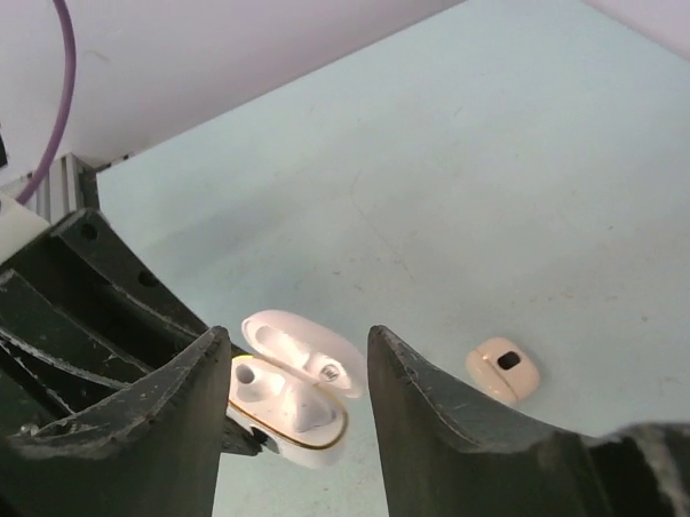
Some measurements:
1. How much do the fingers need to go left or right to get in line with the white charging case @ <303, 371>?
Right by 0.2 cm.
2. How much further along its pointing direction must the tool tip go to reach the level of the white charging case @ <303, 371>?
0.7 cm.
